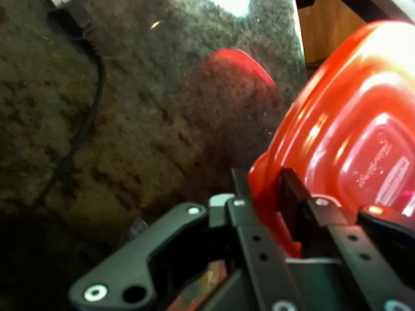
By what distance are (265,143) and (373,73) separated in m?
0.145

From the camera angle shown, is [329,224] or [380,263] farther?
[329,224]

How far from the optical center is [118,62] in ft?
0.756

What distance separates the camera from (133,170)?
25.3 cm

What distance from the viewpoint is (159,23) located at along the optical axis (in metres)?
0.235

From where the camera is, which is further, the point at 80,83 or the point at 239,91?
the point at 239,91

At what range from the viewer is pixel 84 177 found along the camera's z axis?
23.9 cm

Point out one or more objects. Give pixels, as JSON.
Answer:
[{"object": "dark cable", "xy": [89, 117]}]

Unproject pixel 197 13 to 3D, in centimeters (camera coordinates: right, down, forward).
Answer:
(-0.8, -10.9, 24.5)

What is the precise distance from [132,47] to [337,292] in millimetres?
207

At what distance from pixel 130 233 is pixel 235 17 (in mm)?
197

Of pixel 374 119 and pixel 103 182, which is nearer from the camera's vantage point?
pixel 374 119

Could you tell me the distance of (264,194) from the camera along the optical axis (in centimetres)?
15.6

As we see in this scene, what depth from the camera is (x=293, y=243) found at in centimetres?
16.1

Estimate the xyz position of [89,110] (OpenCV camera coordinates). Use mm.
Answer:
(-85, -33, 230)

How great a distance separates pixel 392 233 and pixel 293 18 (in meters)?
0.223

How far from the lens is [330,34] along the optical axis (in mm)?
1312

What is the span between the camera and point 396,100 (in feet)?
0.550
